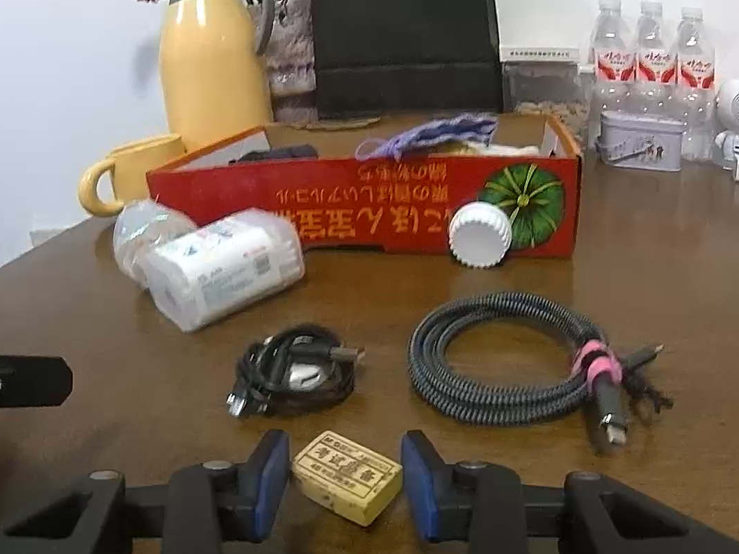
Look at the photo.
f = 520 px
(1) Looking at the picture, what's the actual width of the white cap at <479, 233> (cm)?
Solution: 4.0
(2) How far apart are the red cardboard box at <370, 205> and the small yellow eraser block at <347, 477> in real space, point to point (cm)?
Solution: 23.3
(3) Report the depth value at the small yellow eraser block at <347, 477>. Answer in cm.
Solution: 15.2
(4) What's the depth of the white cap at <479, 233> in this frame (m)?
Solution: 0.314
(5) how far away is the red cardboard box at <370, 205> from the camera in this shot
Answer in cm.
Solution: 34.9
